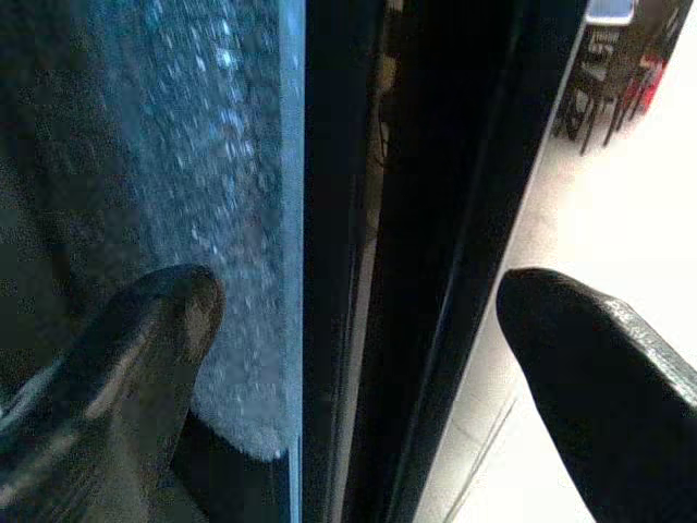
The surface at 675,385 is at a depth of 2 inches.
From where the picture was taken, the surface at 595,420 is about 3 inches away.
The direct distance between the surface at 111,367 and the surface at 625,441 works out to 3 inches.
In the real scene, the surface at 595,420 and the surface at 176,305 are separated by 3 inches, point to point.
